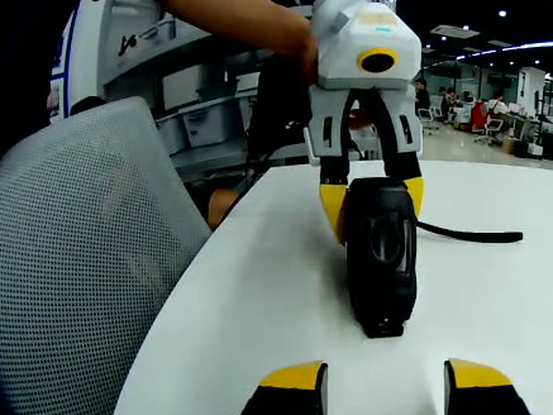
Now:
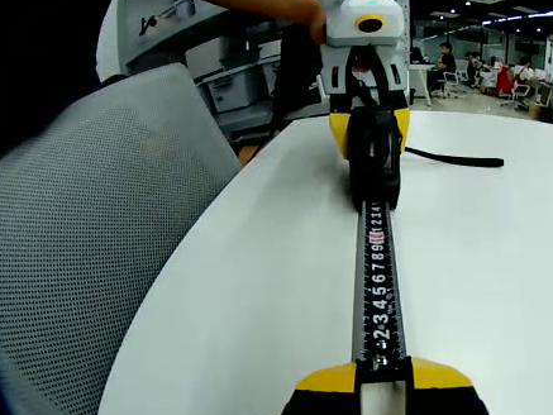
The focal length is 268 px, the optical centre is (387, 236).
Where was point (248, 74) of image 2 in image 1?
[224, 107]
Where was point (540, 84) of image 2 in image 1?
[514, 117]
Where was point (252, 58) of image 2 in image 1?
[229, 91]
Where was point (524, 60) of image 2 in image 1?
[497, 93]
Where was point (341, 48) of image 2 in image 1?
[335, 92]
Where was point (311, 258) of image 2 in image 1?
hidden
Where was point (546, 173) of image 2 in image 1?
out of view
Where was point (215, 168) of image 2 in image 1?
[178, 231]
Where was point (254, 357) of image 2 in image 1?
out of view
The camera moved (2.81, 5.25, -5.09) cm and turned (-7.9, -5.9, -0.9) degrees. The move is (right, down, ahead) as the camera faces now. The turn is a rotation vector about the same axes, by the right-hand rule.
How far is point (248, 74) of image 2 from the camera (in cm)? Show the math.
Same point in image 1: (224, 107)
Lens distortion: too large to triangulate
Depth ~ 107.2 cm
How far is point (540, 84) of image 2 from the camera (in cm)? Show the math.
Same point in image 1: (514, 117)
Lens distortion: too large to triangulate
Depth ~ 373.4 cm
